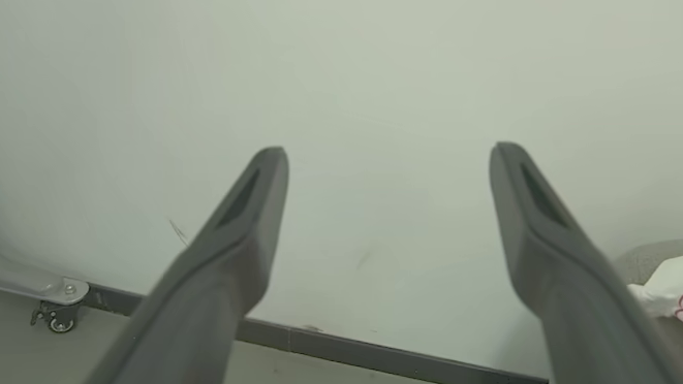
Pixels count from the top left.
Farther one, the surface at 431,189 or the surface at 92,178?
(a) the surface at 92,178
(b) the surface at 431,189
(a) the surface at 92,178
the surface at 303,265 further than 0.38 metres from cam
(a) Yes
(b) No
(a) Yes
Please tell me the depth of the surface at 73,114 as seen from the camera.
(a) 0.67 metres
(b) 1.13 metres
(a) 0.67 metres
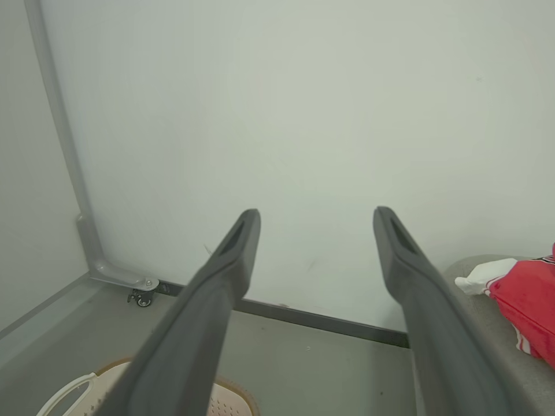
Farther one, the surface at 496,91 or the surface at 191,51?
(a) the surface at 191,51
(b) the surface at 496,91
(a) the surface at 191,51
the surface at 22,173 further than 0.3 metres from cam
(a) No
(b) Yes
(b) Yes
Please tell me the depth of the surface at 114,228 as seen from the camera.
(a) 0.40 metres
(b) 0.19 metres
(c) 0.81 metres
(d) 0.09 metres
(c) 0.81 metres
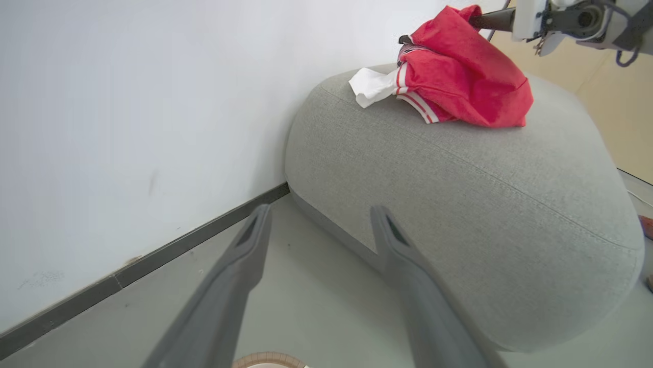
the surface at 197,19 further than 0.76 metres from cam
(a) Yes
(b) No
(b) No
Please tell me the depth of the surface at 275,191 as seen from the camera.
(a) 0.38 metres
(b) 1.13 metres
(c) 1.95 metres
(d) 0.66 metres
(d) 0.66 metres
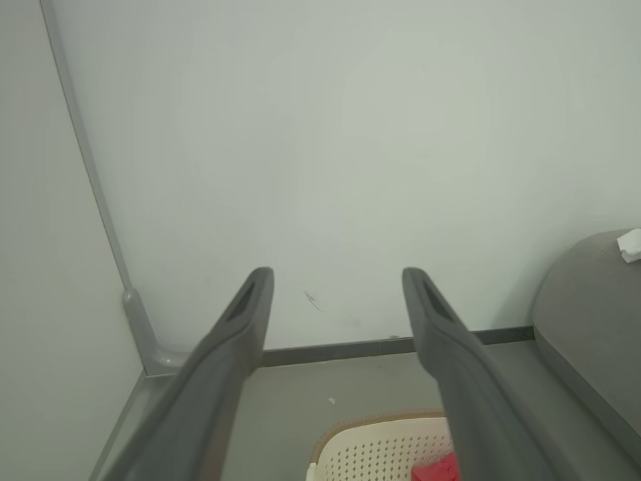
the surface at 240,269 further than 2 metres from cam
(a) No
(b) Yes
(a) No
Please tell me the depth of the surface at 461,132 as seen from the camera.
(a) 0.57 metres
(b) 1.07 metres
(a) 0.57 metres
